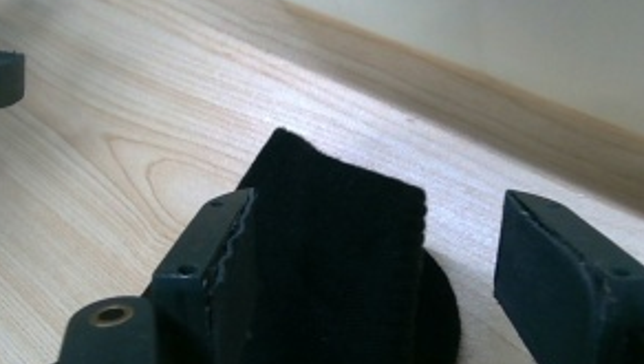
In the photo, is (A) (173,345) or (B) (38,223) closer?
(A) (173,345)

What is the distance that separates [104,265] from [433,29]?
0.500ft

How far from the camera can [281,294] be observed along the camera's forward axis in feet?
0.527

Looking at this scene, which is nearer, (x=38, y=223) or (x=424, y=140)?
(x=424, y=140)

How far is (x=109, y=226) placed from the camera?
0.199 metres

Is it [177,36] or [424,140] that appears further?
[177,36]

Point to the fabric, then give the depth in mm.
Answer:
(334, 294), 151 mm

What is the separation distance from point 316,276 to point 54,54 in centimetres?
18.7

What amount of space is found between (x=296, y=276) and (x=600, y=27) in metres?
0.112

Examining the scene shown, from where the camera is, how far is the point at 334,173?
16.9 cm

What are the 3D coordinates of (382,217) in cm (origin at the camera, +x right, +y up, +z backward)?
(2.0, -1.2, -15.6)

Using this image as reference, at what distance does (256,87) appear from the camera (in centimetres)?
19.7

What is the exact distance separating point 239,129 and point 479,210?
0.320 feet

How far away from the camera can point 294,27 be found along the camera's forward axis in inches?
7.90

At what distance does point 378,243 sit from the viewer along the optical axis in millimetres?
152

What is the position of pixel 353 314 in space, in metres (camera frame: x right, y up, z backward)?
(0.010, -0.040, -0.145)

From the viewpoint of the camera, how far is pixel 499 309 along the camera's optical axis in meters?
0.140

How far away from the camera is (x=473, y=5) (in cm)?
12.5
